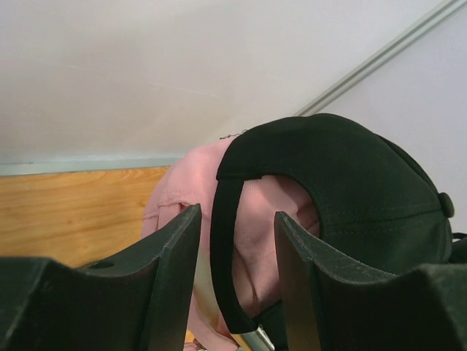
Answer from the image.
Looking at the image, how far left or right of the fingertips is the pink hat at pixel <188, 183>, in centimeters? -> For the pink hat at pixel <188, 183>: 3.3 centimeters left.
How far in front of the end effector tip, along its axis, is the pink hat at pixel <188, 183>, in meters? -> Estimated 0.036 meters.
